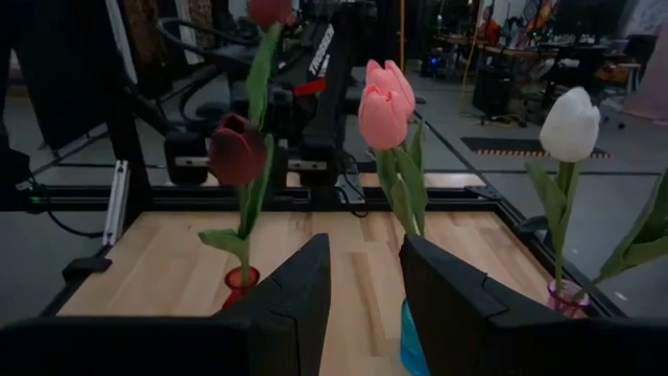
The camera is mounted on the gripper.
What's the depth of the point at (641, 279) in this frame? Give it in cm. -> About 175.1 cm from the camera.
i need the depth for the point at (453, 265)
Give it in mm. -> It's 80 mm away.
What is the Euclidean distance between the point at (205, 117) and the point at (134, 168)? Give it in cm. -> Estimated: 41.2 cm.
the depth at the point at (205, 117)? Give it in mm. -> 982 mm or so.
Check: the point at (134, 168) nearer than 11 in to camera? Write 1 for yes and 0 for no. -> 0
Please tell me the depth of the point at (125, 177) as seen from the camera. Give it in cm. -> About 59.6 cm.
